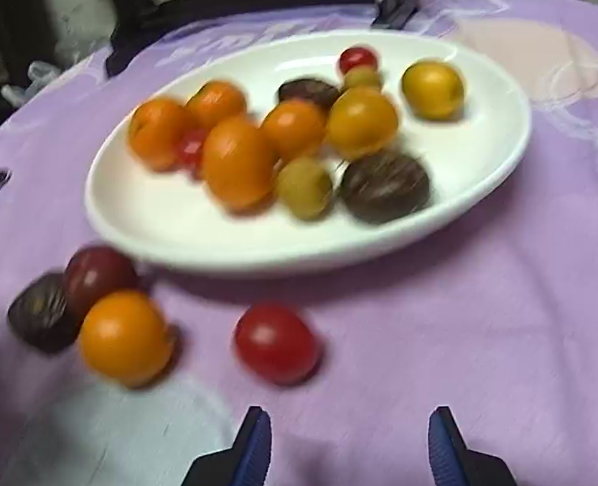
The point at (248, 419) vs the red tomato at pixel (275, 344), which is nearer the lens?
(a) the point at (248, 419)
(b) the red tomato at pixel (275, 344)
a
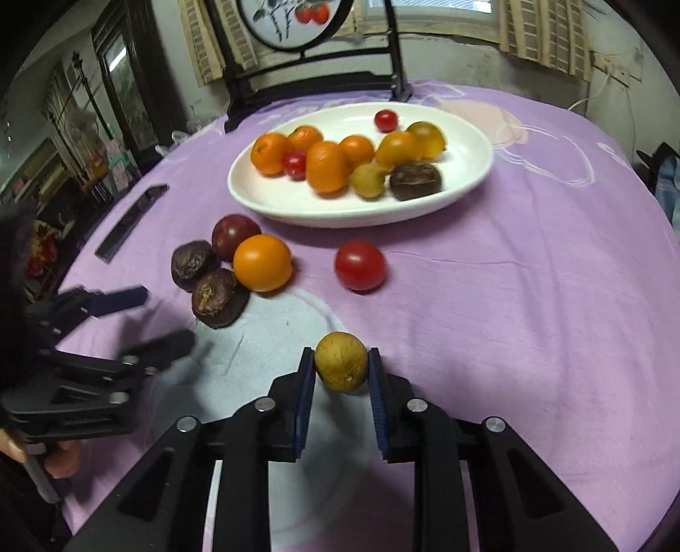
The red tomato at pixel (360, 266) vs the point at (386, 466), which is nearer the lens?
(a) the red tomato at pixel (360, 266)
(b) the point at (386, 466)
b
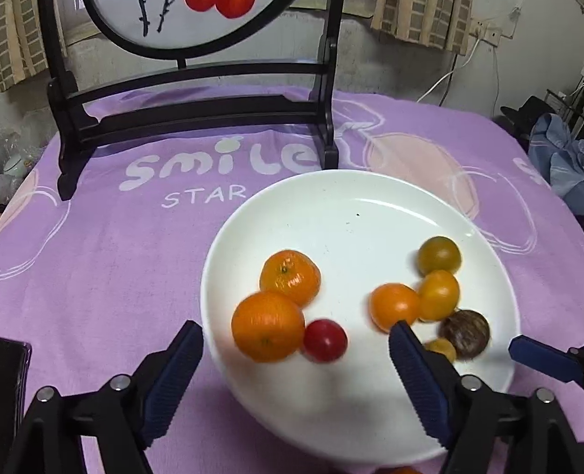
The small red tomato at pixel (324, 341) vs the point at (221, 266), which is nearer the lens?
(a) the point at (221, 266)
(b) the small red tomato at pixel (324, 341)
b
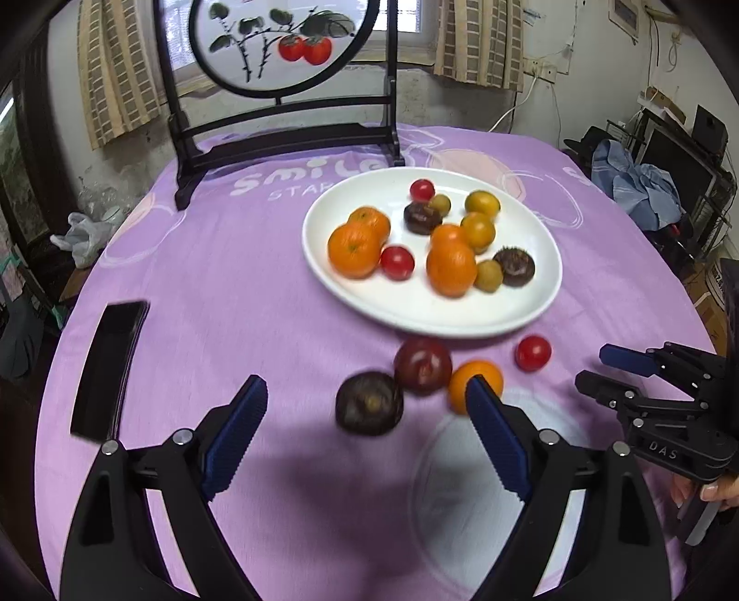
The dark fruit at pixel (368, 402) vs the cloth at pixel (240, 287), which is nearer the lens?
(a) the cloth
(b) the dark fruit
b
